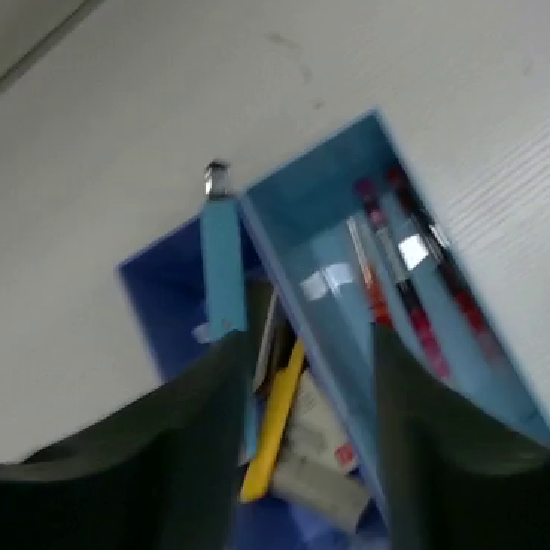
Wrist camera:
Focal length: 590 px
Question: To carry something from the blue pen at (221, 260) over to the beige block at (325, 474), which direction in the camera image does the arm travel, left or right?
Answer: Right.

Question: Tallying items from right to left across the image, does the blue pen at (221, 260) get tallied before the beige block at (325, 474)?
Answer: No.

